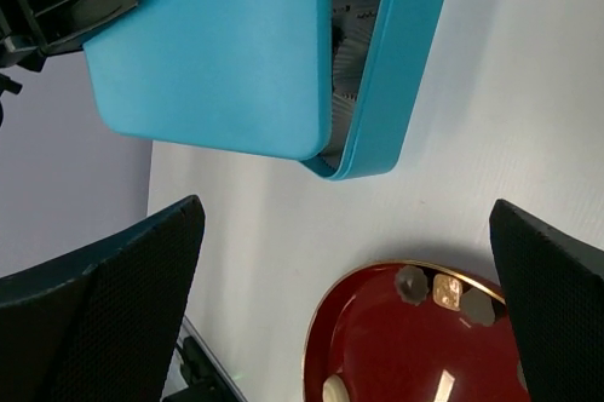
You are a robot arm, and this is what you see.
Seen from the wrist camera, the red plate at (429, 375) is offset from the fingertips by 60 millimetres right.
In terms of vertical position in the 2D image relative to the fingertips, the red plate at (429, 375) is further down.
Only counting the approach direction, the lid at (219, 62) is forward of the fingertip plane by 149 millimetres.
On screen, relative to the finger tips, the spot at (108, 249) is lower.
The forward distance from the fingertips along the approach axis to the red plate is 19 millimetres.
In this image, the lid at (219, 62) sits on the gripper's left.
